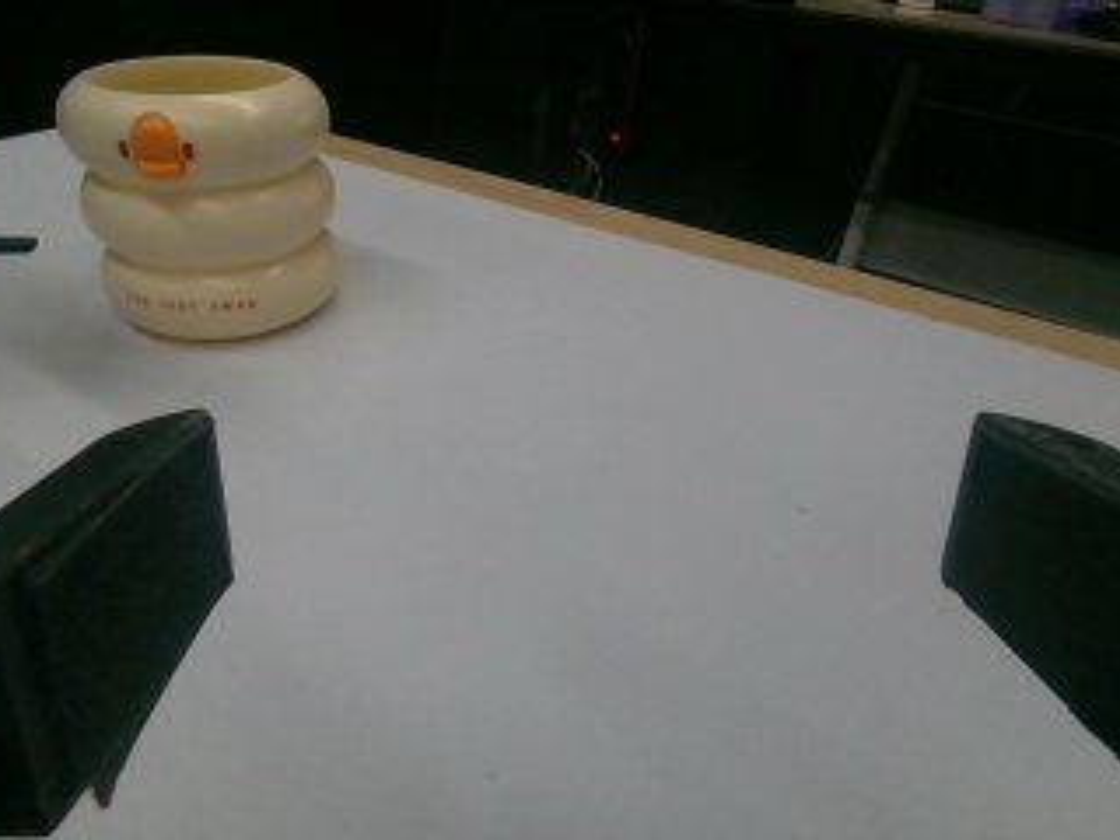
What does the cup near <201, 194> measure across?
9.7 cm
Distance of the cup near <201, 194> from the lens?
28.5 cm
